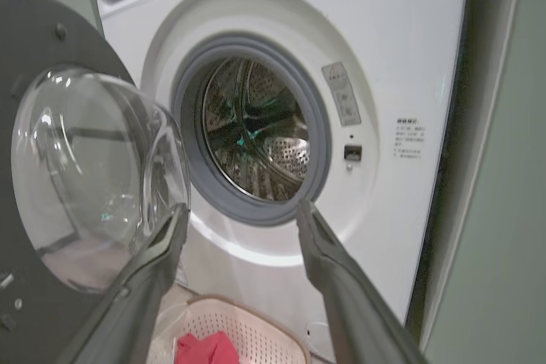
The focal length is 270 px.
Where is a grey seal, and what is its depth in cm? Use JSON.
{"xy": [188, 128], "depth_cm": 56.7}
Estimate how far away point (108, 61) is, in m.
0.319
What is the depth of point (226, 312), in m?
0.581
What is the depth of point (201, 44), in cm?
43.6
